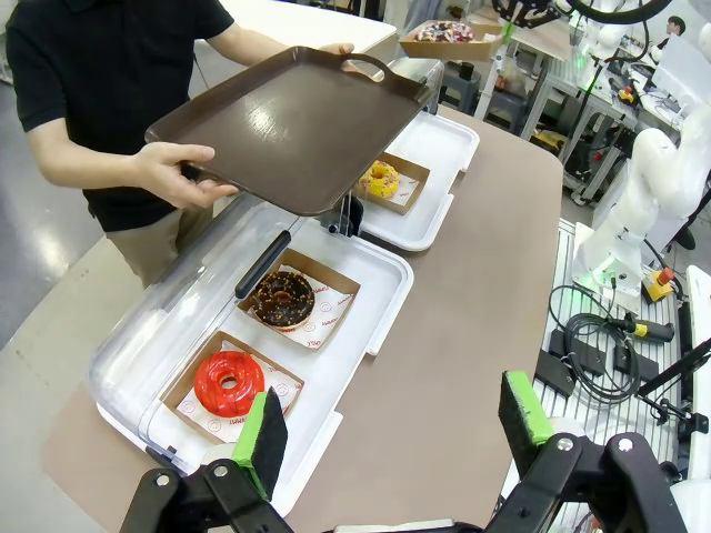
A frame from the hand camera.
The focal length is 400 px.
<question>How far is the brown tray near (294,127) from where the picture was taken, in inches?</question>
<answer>21.5 in</answer>
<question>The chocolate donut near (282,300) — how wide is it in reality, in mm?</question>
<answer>89 mm</answer>
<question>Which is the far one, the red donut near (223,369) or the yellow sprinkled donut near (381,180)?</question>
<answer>the yellow sprinkled donut</answer>
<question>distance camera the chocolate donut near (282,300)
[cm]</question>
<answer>57.6 cm</answer>
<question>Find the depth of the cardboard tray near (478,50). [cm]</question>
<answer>49.4 cm</answer>
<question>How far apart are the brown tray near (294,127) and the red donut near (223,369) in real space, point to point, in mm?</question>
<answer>347 mm</answer>
